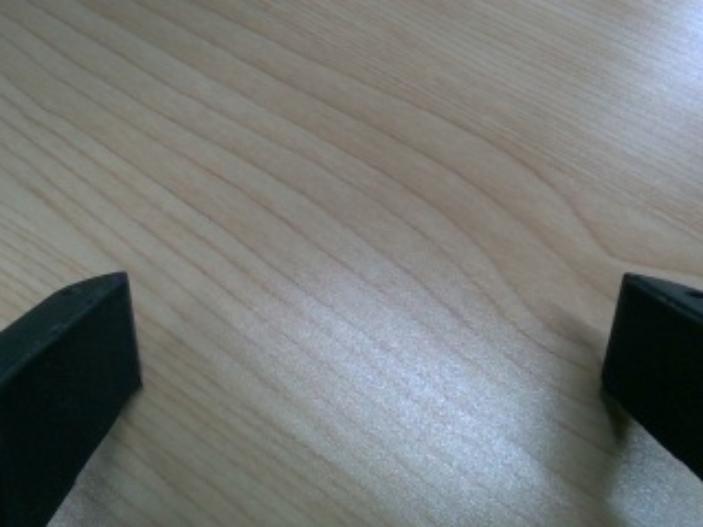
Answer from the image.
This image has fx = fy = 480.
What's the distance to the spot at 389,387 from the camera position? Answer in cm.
10.0 cm
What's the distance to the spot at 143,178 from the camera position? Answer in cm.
11.8 cm
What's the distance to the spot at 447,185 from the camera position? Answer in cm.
12.1 cm
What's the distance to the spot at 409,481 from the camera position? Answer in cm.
9.3 cm
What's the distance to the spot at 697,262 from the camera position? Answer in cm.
11.4 cm
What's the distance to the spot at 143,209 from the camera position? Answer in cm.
11.4 cm
